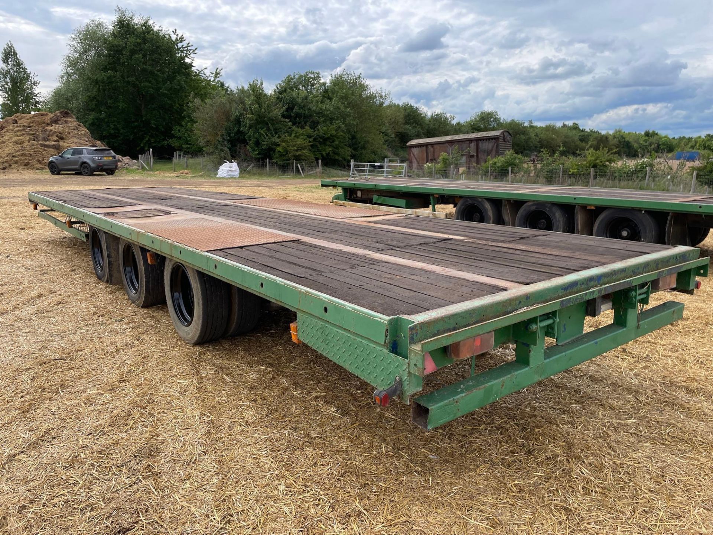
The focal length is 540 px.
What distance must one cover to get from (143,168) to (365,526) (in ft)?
118

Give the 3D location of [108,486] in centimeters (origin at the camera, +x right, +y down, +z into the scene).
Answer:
(-130, 115, 283)

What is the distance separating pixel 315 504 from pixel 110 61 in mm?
49386

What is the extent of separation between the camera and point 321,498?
272 centimetres

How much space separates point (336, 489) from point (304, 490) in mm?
166

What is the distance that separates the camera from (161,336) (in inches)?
197

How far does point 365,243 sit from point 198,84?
50.6 meters

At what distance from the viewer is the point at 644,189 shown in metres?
17.0

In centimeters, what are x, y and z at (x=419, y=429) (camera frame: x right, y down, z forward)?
(40, 103, 341)

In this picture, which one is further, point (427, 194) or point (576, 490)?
point (427, 194)

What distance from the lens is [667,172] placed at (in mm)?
18625

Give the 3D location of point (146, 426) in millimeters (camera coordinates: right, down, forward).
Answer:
(-1331, 1007, 3400)

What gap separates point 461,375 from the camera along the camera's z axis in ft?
13.8

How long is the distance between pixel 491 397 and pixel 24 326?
464 centimetres

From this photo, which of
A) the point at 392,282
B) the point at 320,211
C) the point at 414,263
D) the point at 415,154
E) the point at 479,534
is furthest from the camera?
the point at 415,154

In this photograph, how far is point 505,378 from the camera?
269 centimetres

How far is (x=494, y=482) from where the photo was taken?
2.88 meters

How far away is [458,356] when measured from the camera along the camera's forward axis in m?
2.37

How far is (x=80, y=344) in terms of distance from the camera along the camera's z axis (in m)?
4.76

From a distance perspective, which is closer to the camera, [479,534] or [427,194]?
[479,534]

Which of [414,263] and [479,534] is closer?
[479,534]

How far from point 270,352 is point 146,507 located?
2.05 metres

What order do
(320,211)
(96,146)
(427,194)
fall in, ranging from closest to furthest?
(320,211) < (427,194) < (96,146)
